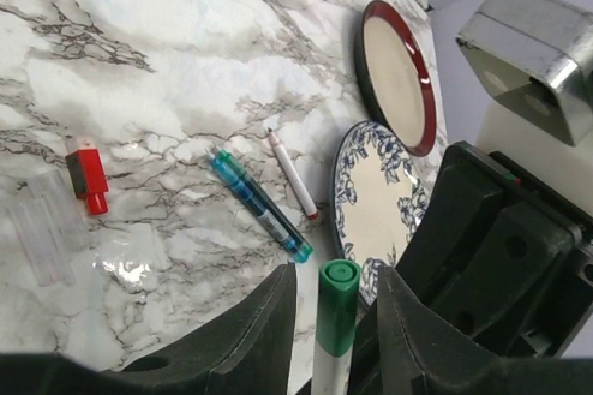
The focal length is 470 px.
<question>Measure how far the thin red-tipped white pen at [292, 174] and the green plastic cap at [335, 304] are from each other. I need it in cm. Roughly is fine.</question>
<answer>approx. 27 centimeters</answer>
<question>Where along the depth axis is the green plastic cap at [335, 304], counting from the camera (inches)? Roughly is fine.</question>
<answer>approx. 5 inches</answer>
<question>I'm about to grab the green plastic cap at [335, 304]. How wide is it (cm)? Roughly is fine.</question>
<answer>approx. 1 centimeter</answer>
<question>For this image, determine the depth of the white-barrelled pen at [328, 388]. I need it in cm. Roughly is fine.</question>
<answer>approx. 16 centimeters</answer>
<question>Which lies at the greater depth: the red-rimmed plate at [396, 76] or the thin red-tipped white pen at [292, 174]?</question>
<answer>the red-rimmed plate</answer>
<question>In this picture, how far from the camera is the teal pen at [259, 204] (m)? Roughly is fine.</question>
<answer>approx. 0.35 meters</answer>
